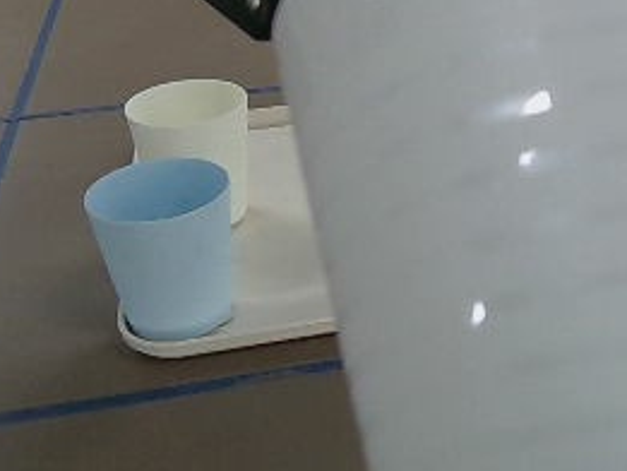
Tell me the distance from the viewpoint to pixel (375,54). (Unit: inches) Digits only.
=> 5.6
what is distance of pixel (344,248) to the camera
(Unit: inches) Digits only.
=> 6.0
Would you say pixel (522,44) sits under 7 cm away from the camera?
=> No
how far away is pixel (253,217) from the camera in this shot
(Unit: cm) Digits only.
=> 75.6
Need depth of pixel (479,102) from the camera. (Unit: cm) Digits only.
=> 13.4
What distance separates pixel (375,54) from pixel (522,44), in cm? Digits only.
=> 2.1
